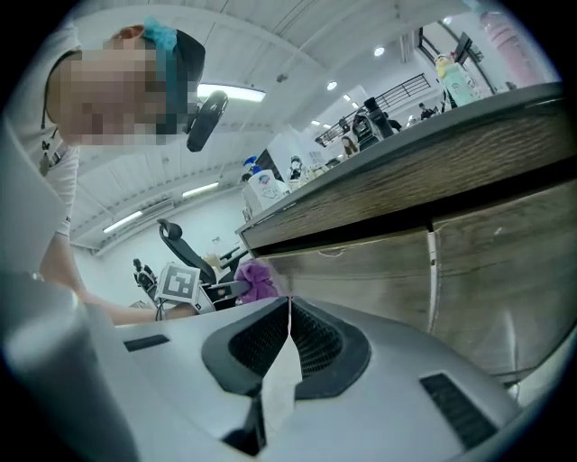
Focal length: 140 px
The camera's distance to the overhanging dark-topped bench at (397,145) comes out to 0.09 meters.
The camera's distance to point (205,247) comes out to 4.35 meters.
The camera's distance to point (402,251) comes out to 0.13 meters.
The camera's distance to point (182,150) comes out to 2.15 meters.
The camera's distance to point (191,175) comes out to 3.19 meters.
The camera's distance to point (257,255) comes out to 0.36 meters.
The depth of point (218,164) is 3.55 meters.
